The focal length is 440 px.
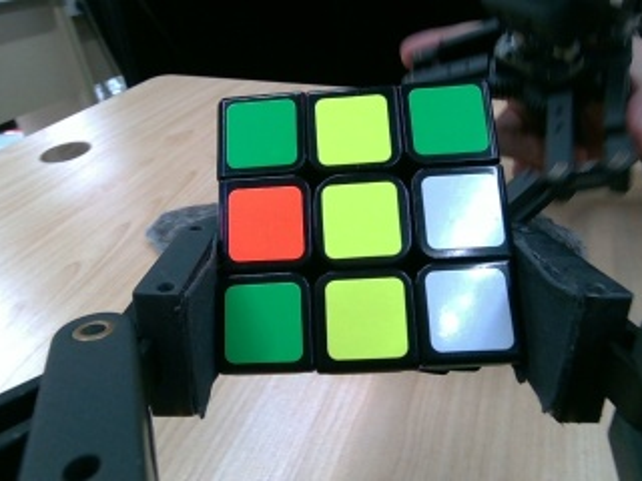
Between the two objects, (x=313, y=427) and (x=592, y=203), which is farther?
(x=592, y=203)

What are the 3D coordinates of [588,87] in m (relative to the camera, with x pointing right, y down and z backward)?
(0.128, -0.073, -0.209)

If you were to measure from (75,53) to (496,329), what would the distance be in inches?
77.97

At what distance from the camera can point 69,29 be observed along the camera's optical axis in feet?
5.232

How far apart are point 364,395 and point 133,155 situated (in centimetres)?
34.0

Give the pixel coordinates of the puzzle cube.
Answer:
(368, 231)

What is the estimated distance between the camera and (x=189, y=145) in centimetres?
43.2

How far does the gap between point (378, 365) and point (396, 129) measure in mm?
48

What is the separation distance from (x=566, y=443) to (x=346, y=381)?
94 mm

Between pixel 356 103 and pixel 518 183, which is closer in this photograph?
pixel 356 103

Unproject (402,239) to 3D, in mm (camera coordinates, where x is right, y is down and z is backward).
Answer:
(16, 0, -87)

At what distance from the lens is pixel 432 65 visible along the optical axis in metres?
0.265

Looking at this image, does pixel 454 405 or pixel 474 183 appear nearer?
pixel 474 183

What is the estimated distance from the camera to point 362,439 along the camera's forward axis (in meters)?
0.182

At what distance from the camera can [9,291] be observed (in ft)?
0.886

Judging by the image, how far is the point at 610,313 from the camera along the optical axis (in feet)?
0.214

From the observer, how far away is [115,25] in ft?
4.463

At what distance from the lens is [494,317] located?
81 millimetres
